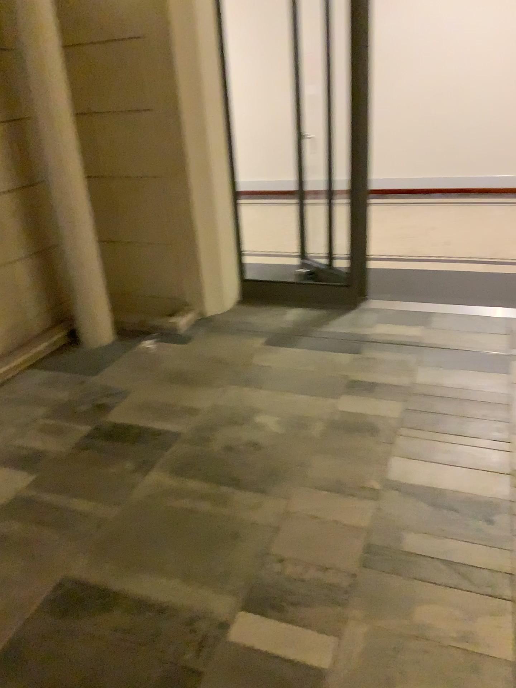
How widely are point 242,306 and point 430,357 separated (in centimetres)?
140

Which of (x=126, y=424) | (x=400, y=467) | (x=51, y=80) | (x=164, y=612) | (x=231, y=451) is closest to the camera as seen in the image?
(x=164, y=612)

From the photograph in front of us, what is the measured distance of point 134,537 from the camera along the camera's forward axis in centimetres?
199

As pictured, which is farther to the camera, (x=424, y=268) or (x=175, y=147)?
(x=424, y=268)

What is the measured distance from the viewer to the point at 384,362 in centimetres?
306

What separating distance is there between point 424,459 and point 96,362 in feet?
6.45

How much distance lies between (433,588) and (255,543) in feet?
1.90

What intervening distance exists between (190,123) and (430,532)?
2.64m

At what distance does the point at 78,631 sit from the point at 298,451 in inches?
42.6

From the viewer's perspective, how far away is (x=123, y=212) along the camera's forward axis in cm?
381

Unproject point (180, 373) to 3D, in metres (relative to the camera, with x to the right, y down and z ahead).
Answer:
(-0.42, 0.20, 3.13)

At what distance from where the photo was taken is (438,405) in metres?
2.64

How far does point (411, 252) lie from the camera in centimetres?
486

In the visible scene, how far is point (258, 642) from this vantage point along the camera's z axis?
1583mm

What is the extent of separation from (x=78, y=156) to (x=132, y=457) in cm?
218

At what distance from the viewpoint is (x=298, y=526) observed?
1.99 m

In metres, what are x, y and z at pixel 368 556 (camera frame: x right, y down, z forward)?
(0.36, 0.71, 1.84)

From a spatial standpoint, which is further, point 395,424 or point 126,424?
point 126,424

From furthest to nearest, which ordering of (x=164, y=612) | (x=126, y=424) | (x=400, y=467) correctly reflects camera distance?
(x=126, y=424)
(x=400, y=467)
(x=164, y=612)

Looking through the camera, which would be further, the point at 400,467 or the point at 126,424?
the point at 126,424

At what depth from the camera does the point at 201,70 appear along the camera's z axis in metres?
3.35

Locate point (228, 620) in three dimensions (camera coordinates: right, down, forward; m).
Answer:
(-0.08, 0.82, 1.66)

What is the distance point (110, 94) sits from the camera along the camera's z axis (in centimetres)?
350
